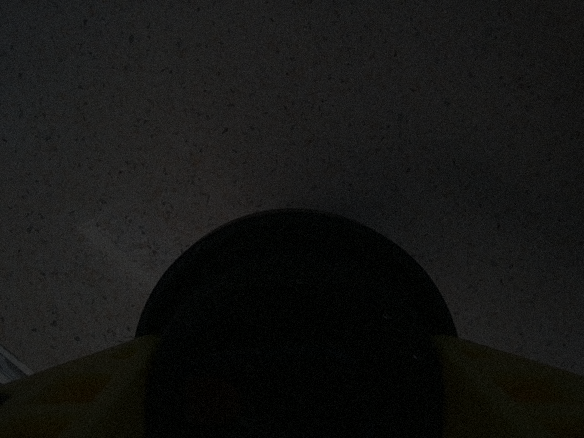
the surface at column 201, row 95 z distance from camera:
19.8 centimeters
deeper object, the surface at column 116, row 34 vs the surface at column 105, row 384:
the surface at column 116, row 34
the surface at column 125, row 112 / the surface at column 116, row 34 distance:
4.3 centimeters
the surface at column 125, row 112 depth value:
20.1 centimeters
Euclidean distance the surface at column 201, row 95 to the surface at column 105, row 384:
16.6 centimeters
